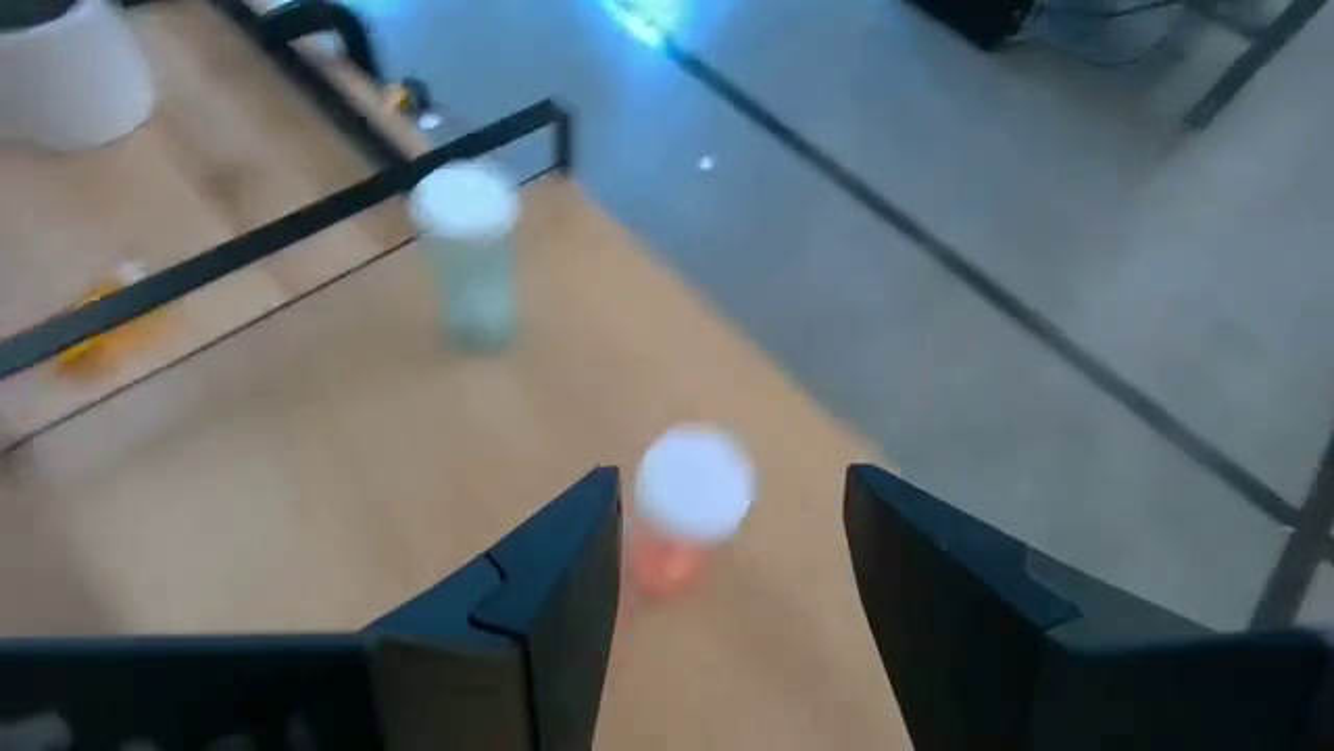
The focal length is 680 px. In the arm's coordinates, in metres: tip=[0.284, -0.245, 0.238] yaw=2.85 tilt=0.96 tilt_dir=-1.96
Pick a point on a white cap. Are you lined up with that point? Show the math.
White cap: pixel (697, 472)
Spot straight below the gripper: (663, 640)
Gap right in the picture ≈ -0.001 m
Gap up in the picture ≈ 0.022 m
Picture right, in the arm's axes = (cos(yaw), sin(yaw)) = (cos(2.85), sin(2.85)) = (-0.958, 0.287)
Picture up, in the arm's axes = (-sin(yaw), cos(yaw)) = (-0.287, -0.958)
Move = gap right × picture right + gap up × picture up = -0.001 × (-0.958, 0.287) + 0.022 × (-0.287, -0.958) = (-0.005, -0.021) m
Goal = tip + move = (0.284, -0.245) + (-0.005, -0.021) = (0.279, -0.266) m
Distance to move = √((-0.005)² + (-0.021)²) = 0.022 m
Lined up (within 0.02 m)? 0.022 ≥ 0.02, so no
